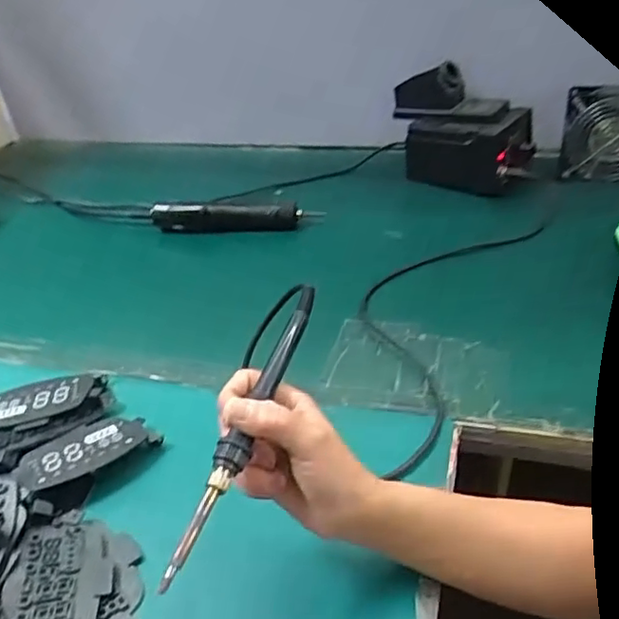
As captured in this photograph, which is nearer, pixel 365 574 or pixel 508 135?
pixel 365 574

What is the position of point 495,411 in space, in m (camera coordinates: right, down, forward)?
(0.159, 0.087, 0.539)

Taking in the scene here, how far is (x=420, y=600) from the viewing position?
41.0cm

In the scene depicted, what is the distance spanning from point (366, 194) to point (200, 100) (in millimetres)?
523

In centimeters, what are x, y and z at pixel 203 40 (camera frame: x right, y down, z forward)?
(-17.4, -44.4, 103.9)

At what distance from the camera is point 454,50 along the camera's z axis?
125.1 cm

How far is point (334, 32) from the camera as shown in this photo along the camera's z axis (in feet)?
3.513

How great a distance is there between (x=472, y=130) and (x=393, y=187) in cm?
13.9

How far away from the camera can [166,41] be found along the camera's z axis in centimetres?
105.9

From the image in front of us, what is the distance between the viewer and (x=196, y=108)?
129.9cm

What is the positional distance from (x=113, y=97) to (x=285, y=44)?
41.0 centimetres

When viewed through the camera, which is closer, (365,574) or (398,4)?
(365,574)

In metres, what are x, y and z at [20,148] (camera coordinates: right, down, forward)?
(-0.502, -0.279, 1.094)

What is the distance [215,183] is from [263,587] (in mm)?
775

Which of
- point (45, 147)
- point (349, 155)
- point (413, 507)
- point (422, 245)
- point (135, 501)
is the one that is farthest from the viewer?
point (45, 147)

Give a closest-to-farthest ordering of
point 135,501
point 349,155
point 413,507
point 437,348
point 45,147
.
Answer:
1. point 413,507
2. point 135,501
3. point 437,348
4. point 349,155
5. point 45,147

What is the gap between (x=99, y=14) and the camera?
1.016m

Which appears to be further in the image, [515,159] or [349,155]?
[349,155]

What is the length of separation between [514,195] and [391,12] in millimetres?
413

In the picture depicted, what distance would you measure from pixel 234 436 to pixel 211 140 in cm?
117.1

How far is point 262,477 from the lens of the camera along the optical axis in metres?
0.387

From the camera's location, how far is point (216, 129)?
1378mm

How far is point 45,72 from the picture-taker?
48.16 inches
